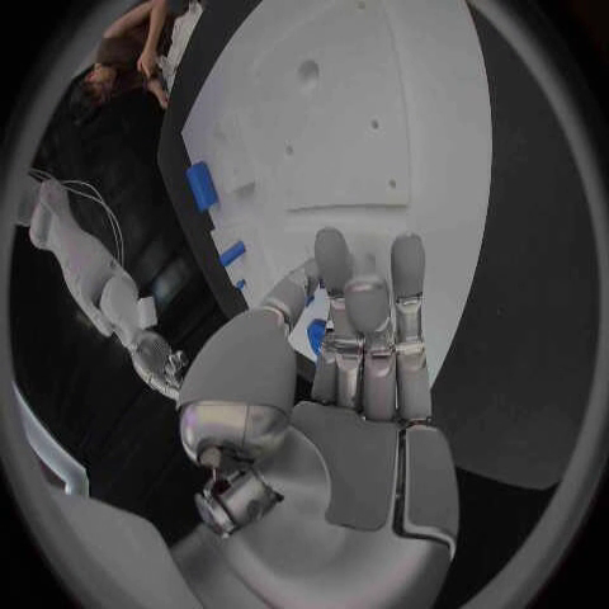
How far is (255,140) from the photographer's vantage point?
0.446 ft

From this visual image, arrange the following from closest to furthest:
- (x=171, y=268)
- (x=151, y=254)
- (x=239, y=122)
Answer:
1. (x=239, y=122)
2. (x=151, y=254)
3. (x=171, y=268)

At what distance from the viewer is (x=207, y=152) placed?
0.187 meters

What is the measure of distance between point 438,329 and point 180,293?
0.782 metres

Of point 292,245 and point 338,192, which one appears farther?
point 292,245

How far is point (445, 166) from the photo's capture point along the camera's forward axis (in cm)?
6.9

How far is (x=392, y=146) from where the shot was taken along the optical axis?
7.8 centimetres

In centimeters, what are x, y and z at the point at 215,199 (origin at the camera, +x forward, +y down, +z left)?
(22.8, -12.9, 14.1)

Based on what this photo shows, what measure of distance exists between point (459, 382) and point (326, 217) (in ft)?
0.624

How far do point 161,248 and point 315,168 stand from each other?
2.150 feet

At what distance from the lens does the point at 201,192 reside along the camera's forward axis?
0.679 ft

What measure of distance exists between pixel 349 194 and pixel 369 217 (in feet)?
0.067

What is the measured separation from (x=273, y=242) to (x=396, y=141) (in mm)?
160

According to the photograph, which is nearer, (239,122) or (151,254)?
(239,122)

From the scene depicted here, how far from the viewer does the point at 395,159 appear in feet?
0.268

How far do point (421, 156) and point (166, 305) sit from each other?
81.1 cm

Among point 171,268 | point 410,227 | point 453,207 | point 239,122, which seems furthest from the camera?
point 171,268

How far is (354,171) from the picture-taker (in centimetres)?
10.0

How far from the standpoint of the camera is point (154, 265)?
0.488 meters

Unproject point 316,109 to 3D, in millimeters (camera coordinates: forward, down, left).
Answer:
(89, -105, -6)

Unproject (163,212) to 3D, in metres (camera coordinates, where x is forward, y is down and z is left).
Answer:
(0.450, -0.257, 0.499)

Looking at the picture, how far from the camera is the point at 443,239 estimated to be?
0.298 feet

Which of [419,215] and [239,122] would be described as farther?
[239,122]
